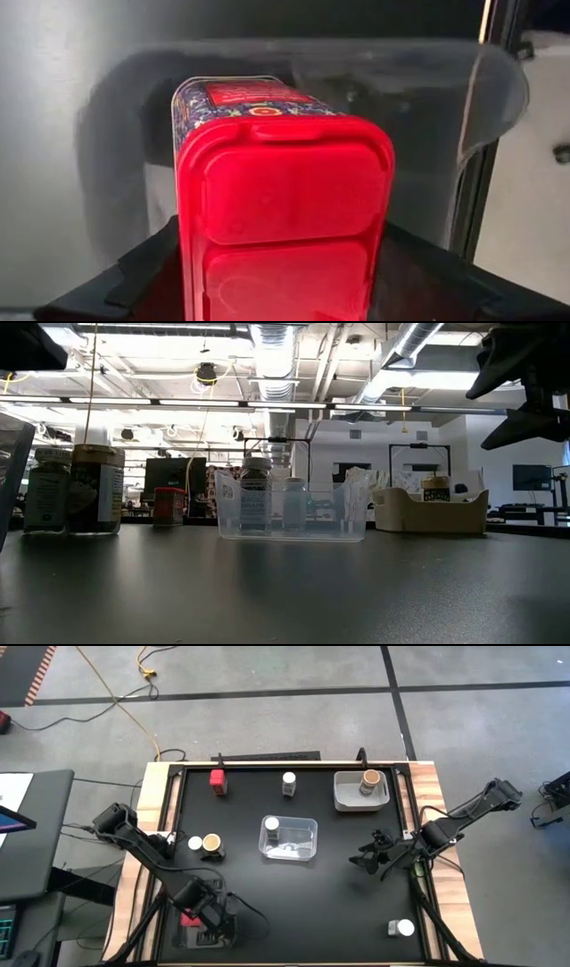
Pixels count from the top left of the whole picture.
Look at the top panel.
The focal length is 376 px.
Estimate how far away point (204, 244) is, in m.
0.083
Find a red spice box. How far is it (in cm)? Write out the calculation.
Position in the image: (271, 229)
Endpoints: (179, 239), (379, 239)
Span in pixels = 379 - 179 = 200 px
Physical span ≈ 4.6 cm
Depth = focal length * physical span / span in pixels = 376 * 4.6 / 200 = 8.6 cm
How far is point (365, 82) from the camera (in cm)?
20.0
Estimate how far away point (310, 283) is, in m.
0.091
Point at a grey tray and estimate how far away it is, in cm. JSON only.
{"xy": [498, 85], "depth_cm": 21.0}
